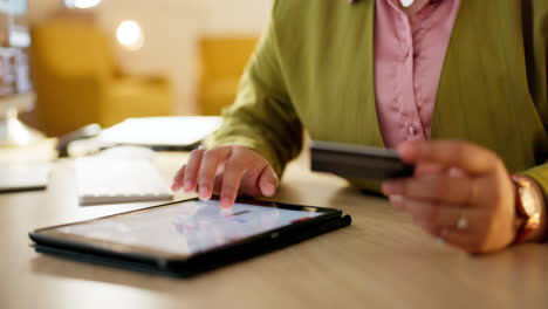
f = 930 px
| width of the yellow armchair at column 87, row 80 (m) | 0.742 |
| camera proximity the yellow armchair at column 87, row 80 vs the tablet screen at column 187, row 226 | tablet screen |
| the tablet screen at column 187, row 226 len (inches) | 9.3 |
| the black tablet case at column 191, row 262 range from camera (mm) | 737 |
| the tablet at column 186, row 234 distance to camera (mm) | 799 |
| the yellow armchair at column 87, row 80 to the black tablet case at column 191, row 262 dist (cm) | 396.3 |
